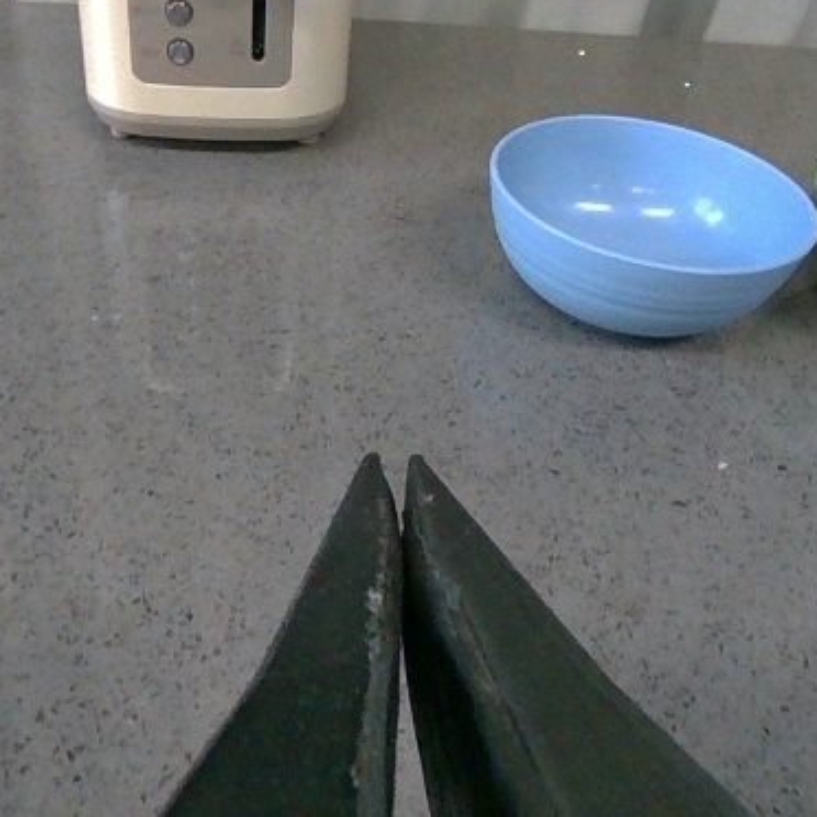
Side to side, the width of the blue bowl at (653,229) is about 4.6 inches.
